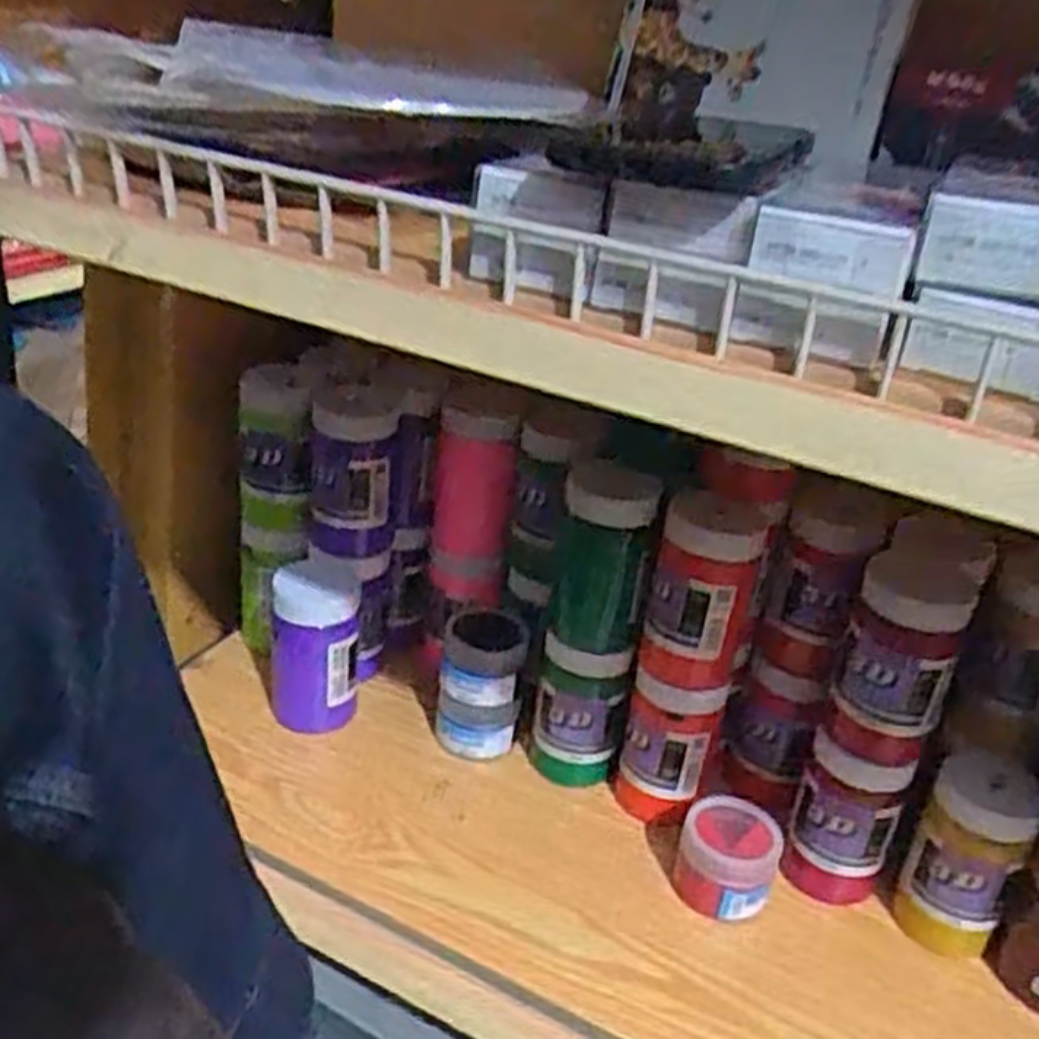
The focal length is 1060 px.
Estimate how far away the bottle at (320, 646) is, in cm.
78.2
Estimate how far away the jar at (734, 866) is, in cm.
67.4
